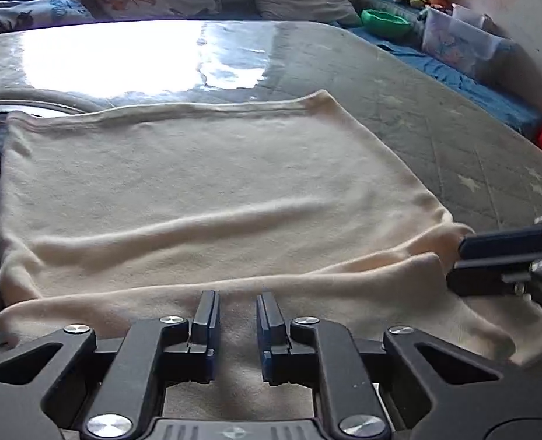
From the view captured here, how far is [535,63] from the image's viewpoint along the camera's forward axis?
1.742m

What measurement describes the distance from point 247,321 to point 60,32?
1.542 feet

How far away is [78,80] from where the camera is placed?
359 millimetres

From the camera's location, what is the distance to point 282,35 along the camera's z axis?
1.944ft

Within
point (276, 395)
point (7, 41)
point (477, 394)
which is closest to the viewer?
point (477, 394)

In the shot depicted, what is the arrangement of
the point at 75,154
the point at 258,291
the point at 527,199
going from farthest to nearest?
the point at 527,199 → the point at 75,154 → the point at 258,291

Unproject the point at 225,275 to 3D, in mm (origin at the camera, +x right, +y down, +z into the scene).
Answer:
(-22, 27, 209)

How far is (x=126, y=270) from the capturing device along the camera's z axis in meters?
0.199

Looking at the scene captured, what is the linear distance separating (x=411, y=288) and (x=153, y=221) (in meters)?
0.141

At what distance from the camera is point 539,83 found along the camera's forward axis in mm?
1752

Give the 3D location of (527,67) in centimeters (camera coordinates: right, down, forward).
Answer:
(129.3, -72.9, 178.5)

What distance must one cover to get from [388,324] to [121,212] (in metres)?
0.154

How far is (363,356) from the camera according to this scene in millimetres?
98

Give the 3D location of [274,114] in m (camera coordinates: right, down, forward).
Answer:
(0.004, -0.089, 0.360)

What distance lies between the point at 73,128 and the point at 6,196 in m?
0.095

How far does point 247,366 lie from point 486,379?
0.100 meters

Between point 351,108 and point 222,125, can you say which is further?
point 351,108

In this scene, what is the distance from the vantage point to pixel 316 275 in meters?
0.200

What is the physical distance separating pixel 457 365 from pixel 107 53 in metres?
0.452

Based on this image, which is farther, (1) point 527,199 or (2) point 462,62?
(2) point 462,62

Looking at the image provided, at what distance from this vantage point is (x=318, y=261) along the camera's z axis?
23.0cm

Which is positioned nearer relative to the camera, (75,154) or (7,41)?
(75,154)

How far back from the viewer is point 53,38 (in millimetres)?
438
